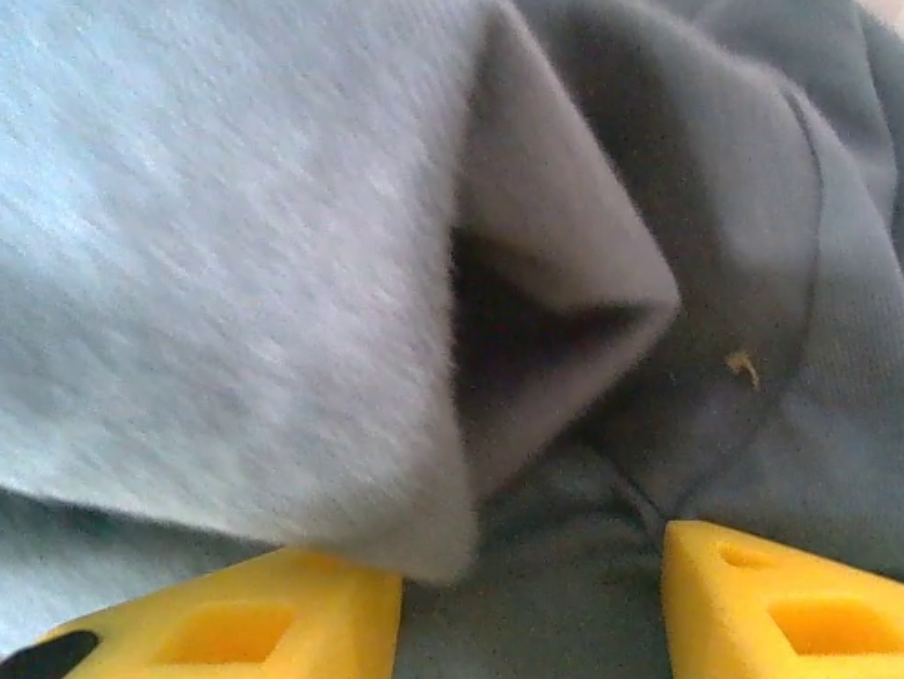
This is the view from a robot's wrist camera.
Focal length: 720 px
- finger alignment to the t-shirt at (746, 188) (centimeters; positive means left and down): -3.1, -4.1
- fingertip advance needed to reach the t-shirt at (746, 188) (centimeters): 2.9
